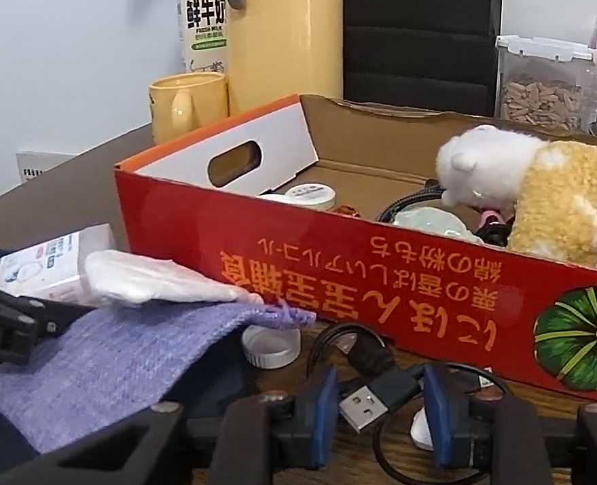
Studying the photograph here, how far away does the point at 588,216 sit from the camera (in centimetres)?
23.9

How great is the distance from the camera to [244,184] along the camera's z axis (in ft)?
1.352

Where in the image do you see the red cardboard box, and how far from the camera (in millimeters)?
[380,280], 232 millimeters

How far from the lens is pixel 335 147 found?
1.576ft

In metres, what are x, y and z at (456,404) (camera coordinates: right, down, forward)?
(0.033, 0.035, 0.100)

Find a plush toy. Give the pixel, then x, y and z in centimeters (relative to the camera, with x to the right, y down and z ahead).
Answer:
[523,186], at (13.4, -3.5, 28.1)

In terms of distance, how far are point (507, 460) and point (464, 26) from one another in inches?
23.40

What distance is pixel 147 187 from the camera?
0.294 metres

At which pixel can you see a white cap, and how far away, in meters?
[267, 348], 0.245 meters

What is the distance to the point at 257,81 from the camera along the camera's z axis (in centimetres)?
55.5

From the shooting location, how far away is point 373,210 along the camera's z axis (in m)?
0.401

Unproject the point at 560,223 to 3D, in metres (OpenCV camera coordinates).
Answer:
(0.139, -0.011, 0.244)

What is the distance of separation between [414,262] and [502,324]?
0.048 meters

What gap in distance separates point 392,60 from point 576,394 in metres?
0.520

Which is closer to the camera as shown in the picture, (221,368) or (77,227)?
(221,368)

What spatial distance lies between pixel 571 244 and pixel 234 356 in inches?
7.11

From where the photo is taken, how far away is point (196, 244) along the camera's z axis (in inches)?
11.54

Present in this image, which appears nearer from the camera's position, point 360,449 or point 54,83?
point 360,449

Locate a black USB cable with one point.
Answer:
(373, 399)

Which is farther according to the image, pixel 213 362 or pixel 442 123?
pixel 442 123

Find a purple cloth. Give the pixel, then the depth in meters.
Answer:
(130,363), 0.187 meters

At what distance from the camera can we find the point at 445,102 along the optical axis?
607mm
